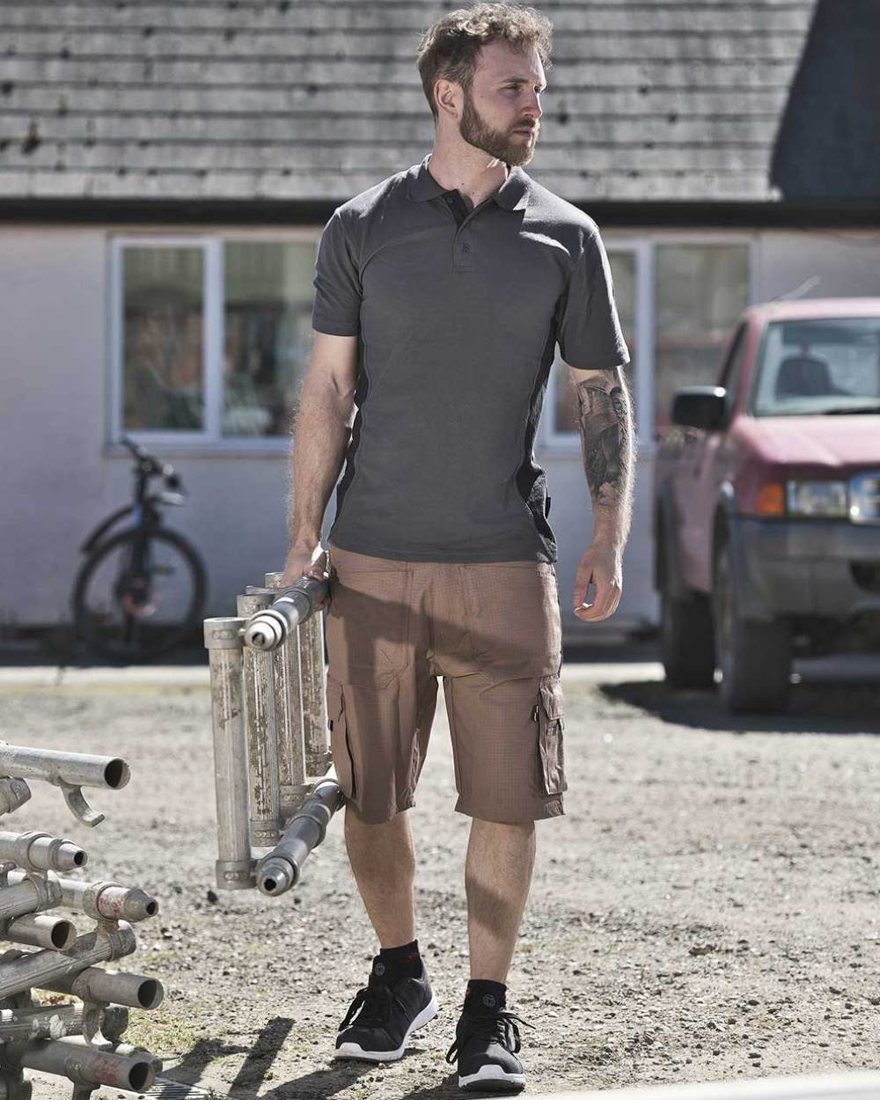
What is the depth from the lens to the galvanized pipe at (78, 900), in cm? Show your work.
Edge pixels: (0, 899), (156, 903)
True size across the line of sight ~ 29.2 cm
Size in pixels = sqrt((156 - 0)**2 + (903 - 899)**2) = 156 px
Focal length ~ 3500 px
Depth = focal length * true size / size in pixels = 3500 * 29.2 / 156 = 655.1 cm
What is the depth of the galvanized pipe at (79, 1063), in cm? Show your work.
Edge pixels: (4, 1046), (153, 1084)
True size across the line of sight ~ 27.6 cm
Size in pixels = sqrt((153 - 4)**2 + (1084 - 1046)**2) = 154 px
Depth = focal length * true size / size in pixels = 3500 * 27.6 / 154 = 627.3 cm
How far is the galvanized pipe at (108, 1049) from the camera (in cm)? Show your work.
Edge pixels: (66, 1037), (161, 1072)
True size across the line of sight ~ 18.6 cm
Size in pixels = sqrt((161 - 66)**2 + (1072 - 1037)**2) = 101 px
Depth = focal length * true size / size in pixels = 3500 * 18.6 / 101 = 644.6 cm
